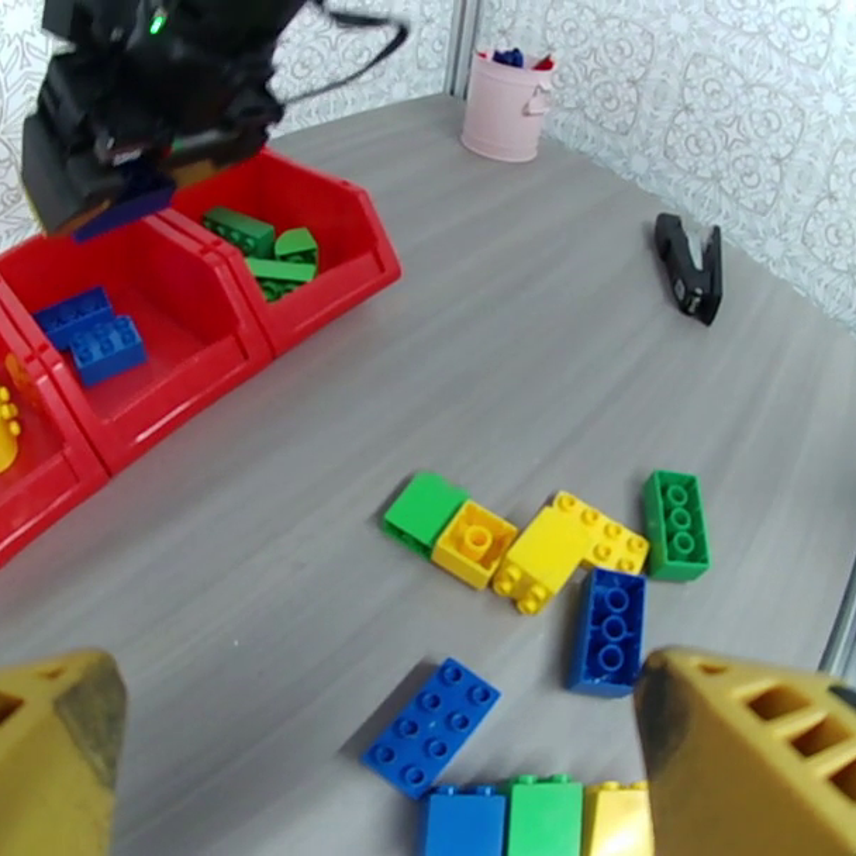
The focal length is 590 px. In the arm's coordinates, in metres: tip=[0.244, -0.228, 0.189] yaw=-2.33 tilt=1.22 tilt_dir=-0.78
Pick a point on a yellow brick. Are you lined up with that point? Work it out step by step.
Yellow brick: at (475, 539)
Going straight down, the gripper lands at: (345, 790)
Gap right in the picture ≈ 0.065 m
Gap up in the picture ≈ 0.128 m
Picture right, in the arm's axes = (cos(yaw), sin(yaw)) = (cos(-2.33), sin(-2.33)) = (-0.688, -0.725)
Picture up, in the arm's axes = (-sin(yaw), cos(yaw)) = (0.725, -0.688)
Move = gap right · picture right + gap up · picture up = 0.065 · (-0.688, -0.725) + 0.128 · (0.725, -0.688) = (0.048, -0.135) m
New position = tip + move = (0.244, -0.228) + (0.048, -0.135) = (0.292, -0.363) m
Length of the move = √(0.048² + (-0.135)²) = 0.143 m
Lined up (within 0.02 m)? 0.143 ≥ 0.02, so no
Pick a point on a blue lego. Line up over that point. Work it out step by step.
Blue lego: at (417, 746)
Going straight down, the gripper lands at: (345, 790)
Gap right in the picture ≈ 0.030 m
Gap up in the picture ≈ 0.019 m
Picture right, in the arm's axes = (cos(yaw), sin(yaw)) = (cos(-2.33), sin(-2.33)) = (-0.688, -0.725)
Picture up, in the arm's axes = (-sin(yaw), cos(yaw)) = (0.725, -0.688)
Move = gap right · picture right + gap up · picture up = 0.030 · (-0.688, -0.725) + 0.019 · (0.725, -0.688) = (-0.007, -0.035) m
New position = tip + move = (0.244, -0.228) + (-0.007, -0.035) = (0.237, -0.263) m
Length of the move = √((-0.007)² + (-0.035)²) = 0.036 m
Lined up to begin with (within 0.02 m)? 0.036 ≥ 0.02, so no
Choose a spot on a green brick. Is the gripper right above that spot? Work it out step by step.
Green brick: at (675, 527)
Going straight down, the gripper lands at: (345, 790)
Gap right in the picture ≈ 0.185 m
Gap up in the picture ≈ 0.127 m
Picture right, in the arm's axes = (cos(yaw), sin(yaw)) = (cos(-2.33), sin(-2.33)) = (-0.688, -0.725)
Picture up, in the arm's axes = (-sin(yaw), cos(yaw)) = (0.725, -0.688)
Move = gap right · picture right + gap up · picture up = 0.185 · (-0.688, -0.725) + 0.127 · (0.725, -0.688) = (-0.035, -0.222) m
New position = tip + move = (0.244, -0.228) + (-0.035, -0.222) = (0.209, -0.450) m
Length of the move = √((-0.035)² + (-0.222)²) = 0.225 m
Lined up (within 0.02 m)? 0.225 ≥ 0.02, so no
